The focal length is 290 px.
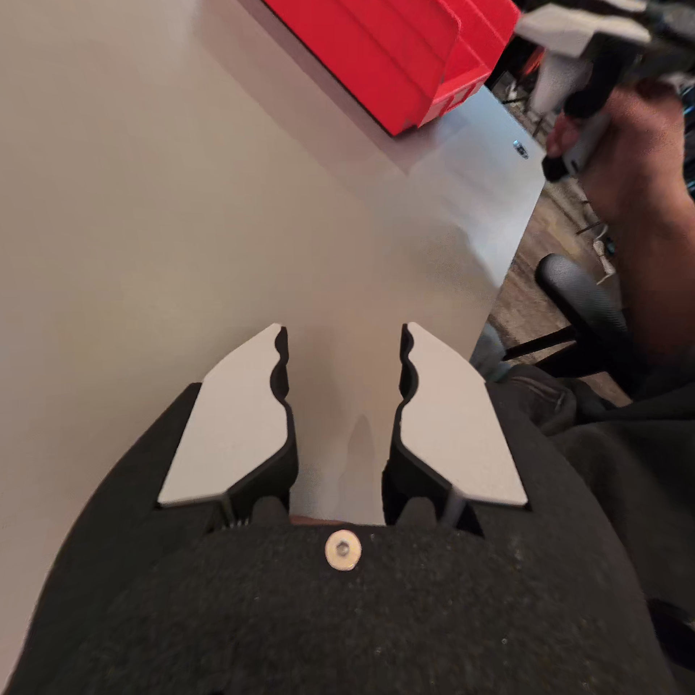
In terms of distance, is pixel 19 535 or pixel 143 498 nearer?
pixel 143 498

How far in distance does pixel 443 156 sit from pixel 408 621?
1.435 ft

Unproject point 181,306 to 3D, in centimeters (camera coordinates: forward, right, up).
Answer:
(16.9, -9.6, 2.4)

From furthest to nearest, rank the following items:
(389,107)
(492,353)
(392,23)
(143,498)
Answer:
(492,353), (389,107), (392,23), (143,498)

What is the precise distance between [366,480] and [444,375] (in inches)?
4.60

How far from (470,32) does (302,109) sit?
0.914 ft

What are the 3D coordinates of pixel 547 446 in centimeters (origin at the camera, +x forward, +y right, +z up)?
(7.1, 4.9, -2.4)

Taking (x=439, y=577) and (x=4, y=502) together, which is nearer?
(x=439, y=577)

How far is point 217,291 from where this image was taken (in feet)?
0.597

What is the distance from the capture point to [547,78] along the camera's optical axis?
0.243m

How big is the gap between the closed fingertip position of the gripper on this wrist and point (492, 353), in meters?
0.326

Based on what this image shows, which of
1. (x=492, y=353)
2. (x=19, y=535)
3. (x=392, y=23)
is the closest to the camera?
(x=19, y=535)

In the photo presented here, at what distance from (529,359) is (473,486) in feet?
5.125

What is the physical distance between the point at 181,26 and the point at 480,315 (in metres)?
0.361

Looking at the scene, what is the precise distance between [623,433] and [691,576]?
0.099m

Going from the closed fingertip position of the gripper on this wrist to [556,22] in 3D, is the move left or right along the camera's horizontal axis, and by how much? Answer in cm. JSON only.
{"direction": "right", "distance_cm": 15.7}

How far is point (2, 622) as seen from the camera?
0.106m

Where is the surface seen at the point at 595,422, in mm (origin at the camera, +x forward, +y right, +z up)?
(274, 234, -70)

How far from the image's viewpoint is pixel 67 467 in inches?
5.00

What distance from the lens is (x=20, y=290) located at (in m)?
0.140

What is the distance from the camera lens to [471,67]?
38.7cm

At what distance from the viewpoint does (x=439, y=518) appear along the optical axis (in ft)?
0.221

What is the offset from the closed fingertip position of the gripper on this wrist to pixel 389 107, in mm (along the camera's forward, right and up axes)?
(157, 45, 237)

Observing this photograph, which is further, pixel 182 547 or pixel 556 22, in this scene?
pixel 556 22

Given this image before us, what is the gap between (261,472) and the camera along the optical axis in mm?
65

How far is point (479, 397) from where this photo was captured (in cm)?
8.5

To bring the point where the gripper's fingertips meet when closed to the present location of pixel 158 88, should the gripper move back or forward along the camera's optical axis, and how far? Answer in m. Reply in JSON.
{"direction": "forward", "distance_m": 0.070}
